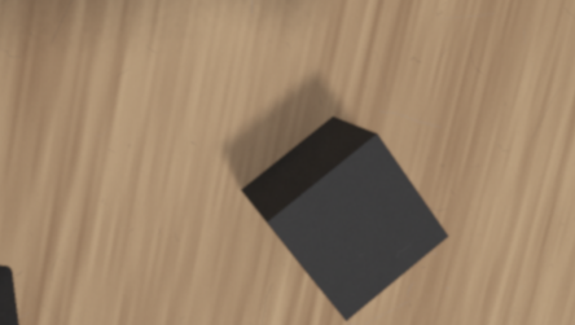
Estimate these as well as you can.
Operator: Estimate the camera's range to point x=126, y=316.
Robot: approximately 248 mm
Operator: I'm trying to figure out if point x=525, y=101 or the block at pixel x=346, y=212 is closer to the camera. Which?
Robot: the block at pixel x=346, y=212
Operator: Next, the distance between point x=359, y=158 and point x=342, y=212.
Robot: approximately 18 mm
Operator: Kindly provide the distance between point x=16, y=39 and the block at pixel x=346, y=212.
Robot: approximately 121 mm
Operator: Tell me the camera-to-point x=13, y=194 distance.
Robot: approximately 230 mm
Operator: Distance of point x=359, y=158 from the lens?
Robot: approximately 212 mm
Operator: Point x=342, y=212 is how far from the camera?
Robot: approximately 214 mm
